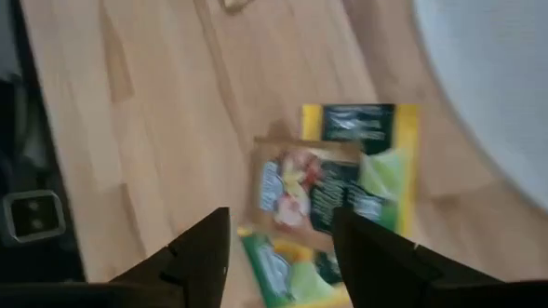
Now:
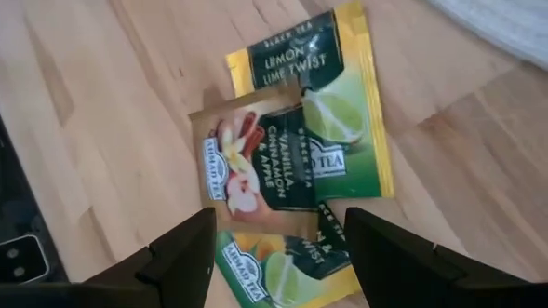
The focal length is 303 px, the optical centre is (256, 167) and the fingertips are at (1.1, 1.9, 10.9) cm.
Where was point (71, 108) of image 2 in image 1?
[129, 92]
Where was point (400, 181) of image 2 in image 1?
[412, 232]
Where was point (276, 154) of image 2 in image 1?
[328, 191]
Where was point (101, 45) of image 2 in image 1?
[181, 52]
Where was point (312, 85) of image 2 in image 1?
[366, 149]
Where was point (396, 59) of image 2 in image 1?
[431, 153]
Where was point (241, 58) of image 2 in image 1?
[314, 111]
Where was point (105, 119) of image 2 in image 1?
[165, 114]
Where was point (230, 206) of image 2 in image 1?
[276, 218]
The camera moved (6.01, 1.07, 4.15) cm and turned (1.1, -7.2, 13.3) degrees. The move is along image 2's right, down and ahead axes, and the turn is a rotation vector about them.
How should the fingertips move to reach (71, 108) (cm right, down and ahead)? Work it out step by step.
Same point in image 1: (129, 92)
Lens distortion: small
Corrected for the turn = (129, 92) rotated by (-1.1, 7.2, -13.3) degrees = (160, 127)
Shift in x = 160 - 71 = 89 px
Pixels from centre = 160 - 256 = -96 px
Depth = (focal length * move right - pixels from centre * move ahead) / shift = (303 * 6.01 - (-96) * 4.15) / 89 = (1821.03 - (-398.4)) / 89 = 2219.43 / 89 = 24.9 cm
Right of the camera ~ -15.4 cm
Down from the camera ~ -4.9 cm
Offset = (right, down, depth) - fingertips = (-15.4, -4.9, 24.9) - (1.1, 1.9, 10.9) = (-16.5, -6.8, 14.0) cm
Between the fingers? no
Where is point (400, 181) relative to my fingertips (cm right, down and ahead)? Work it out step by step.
Same point in image 1: (412, 232)
Lens distortion: small
Corrected for the turn = (412, 232) rotated by (-1.1, 7.2, -13.3) degrees = (477, 198)
Shift in x = 477 - 400 = 77 px
Pixels from centre = 477 - 256 = 221 px
Depth = (focal length * move right - pixels from centre * move ahead) / shift = (303 * 6.01 - 221 * 4.15) / 77 = (1821.03 - 917.15) / 77 = 903.88 / 77 = 11.7 cm
Right of the camera = (x - centre x) * depth / focal length = (400 - 256) * 11.7 / 303 = 5.6 cm
Down from the camera = (y - centre y) * depth / focal length = (181 - 167) * 11.7 / 303 = 0.5 cm
Offset = (right, down, depth) - fingertips = (5.6, 0.5, 11.7) - (1.1, 1.9, 10.9) = (4.5, -1.4, 0.8) cm
Between the fingers? maybe
